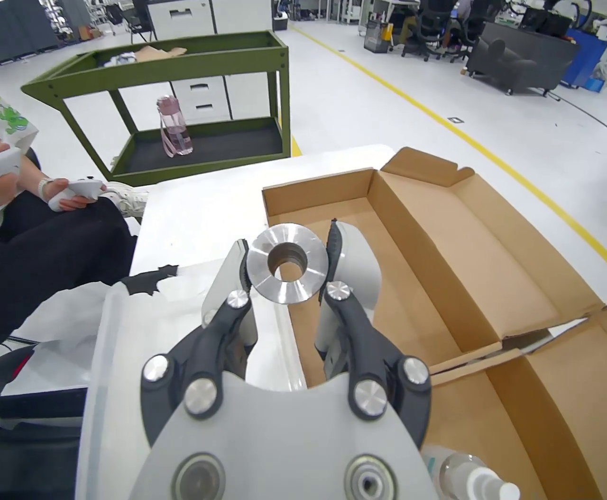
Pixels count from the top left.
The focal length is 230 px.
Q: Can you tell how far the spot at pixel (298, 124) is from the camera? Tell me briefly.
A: Its depth is about 183 centimetres.
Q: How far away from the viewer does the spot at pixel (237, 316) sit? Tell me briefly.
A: The spot at pixel (237, 316) sits about 8 centimetres away.
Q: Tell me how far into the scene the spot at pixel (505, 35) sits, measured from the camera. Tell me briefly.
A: The camera is 205 centimetres from the spot at pixel (505, 35).
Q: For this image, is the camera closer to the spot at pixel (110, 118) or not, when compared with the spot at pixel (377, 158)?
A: No.
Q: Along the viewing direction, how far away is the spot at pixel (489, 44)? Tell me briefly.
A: About 221 centimetres from the camera.
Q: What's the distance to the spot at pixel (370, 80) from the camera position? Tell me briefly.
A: I'd estimate 243 centimetres.
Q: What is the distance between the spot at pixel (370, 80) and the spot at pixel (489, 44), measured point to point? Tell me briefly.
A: The distance is about 137 centimetres.
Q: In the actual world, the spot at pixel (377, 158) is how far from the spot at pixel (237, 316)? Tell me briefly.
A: Around 54 centimetres, point to point.
